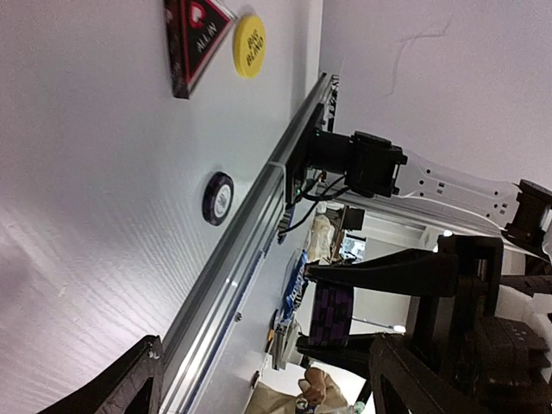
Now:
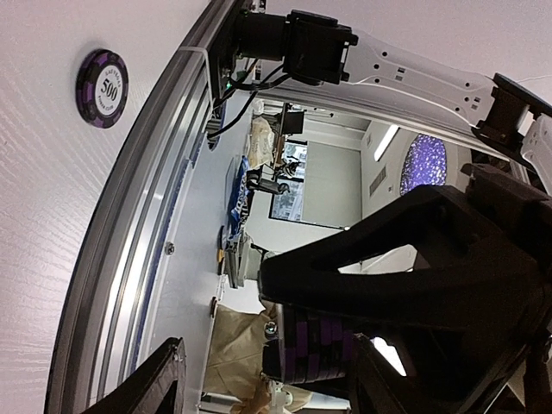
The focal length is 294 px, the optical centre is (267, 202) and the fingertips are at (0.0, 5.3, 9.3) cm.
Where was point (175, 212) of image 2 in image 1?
[247, 290]
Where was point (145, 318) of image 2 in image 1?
[204, 375]
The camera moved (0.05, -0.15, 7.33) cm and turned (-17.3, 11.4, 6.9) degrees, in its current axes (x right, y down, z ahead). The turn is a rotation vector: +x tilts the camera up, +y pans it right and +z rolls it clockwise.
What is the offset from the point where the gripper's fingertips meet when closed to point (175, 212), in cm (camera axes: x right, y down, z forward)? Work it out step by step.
Match in image 1: (247, 290)
Lens distortion: too large to triangulate
Estimated depth ≈ 24.8 cm
Right of the camera ≈ -8.0 cm
Down from the camera ≈ 0.9 cm
From the fingertips = (right, down, depth) - fingertips = (-8.0, 0.9, 24.8) - (0.0, 5.3, 9.3) = (-8.0, -4.4, 15.5) cm
Between the fingers? no
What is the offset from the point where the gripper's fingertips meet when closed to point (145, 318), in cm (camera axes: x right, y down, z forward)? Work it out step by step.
Match in image 1: (204, 375)
Lens distortion: too large to triangulate
Estimated depth ≈ 20.3 cm
Right of the camera ≈ -9.5 cm
Down from the camera ≈ 9.1 cm
From the fingertips = (right, down, depth) - fingertips = (-9.5, 9.1, 20.3) - (0.0, 5.3, 9.3) = (-9.5, 3.8, 11.0) cm
Between the fingers? no
